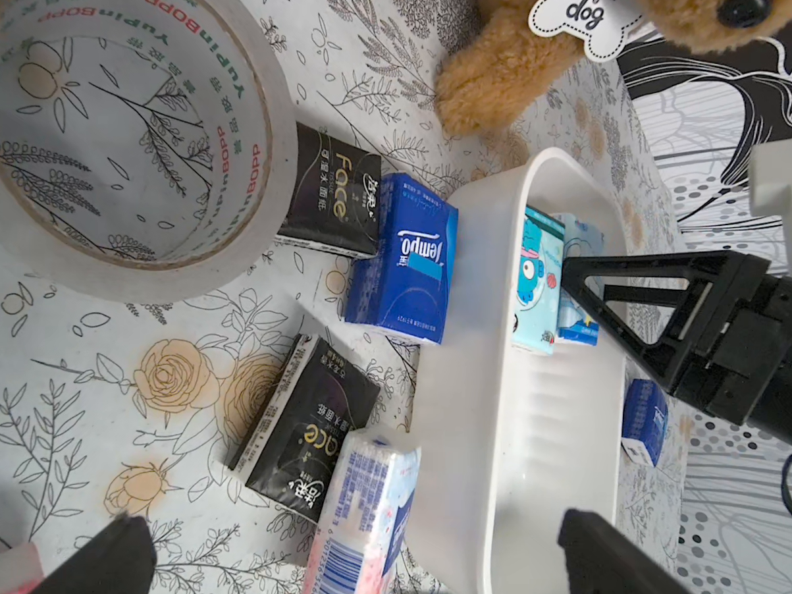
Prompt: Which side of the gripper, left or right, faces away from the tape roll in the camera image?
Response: right

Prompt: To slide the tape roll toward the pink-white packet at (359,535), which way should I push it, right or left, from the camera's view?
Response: right

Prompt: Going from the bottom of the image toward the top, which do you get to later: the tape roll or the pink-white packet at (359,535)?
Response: the tape roll

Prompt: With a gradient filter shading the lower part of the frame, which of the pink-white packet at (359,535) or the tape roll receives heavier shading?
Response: the pink-white packet

